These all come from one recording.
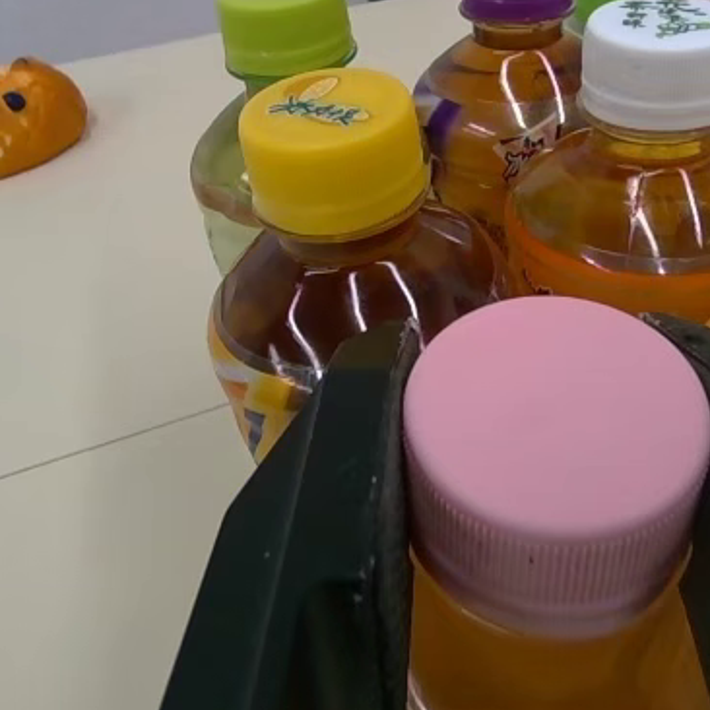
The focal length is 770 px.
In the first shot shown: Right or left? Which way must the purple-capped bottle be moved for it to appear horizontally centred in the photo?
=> left
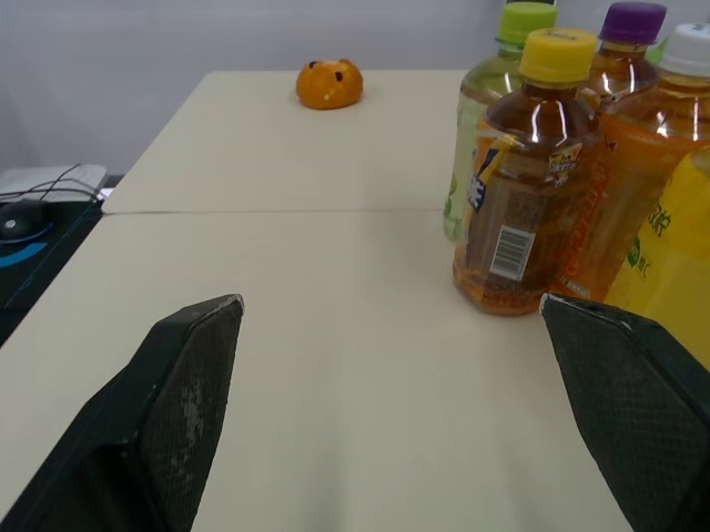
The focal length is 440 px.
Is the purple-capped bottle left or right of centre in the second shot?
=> right
